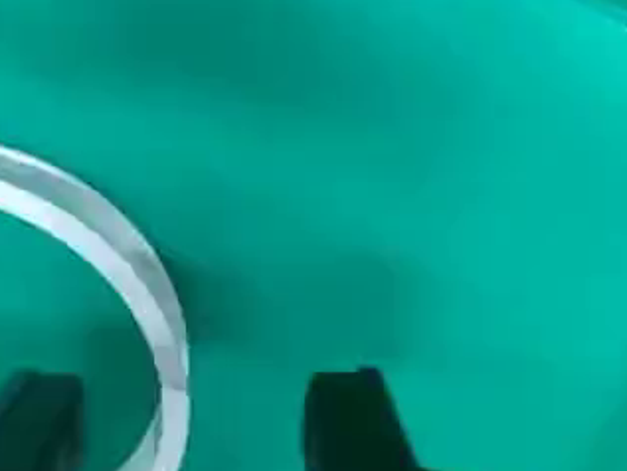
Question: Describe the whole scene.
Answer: A shiny, pale silvery curved band, like part of a ring, comes in from the left over a plain blue-green surface. Two dark, blurry shapes, probably the gripper's fingers, stick up from the bottom edge. Soft shadows fall across the surface.

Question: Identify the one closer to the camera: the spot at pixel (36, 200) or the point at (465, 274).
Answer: the spot at pixel (36, 200)

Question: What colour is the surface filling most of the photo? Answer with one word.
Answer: Teal

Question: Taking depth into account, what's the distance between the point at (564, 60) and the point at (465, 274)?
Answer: approximately 2.3 in

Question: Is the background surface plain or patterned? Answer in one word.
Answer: Plain

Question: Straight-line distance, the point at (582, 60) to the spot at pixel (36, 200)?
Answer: approximately 5.1 in

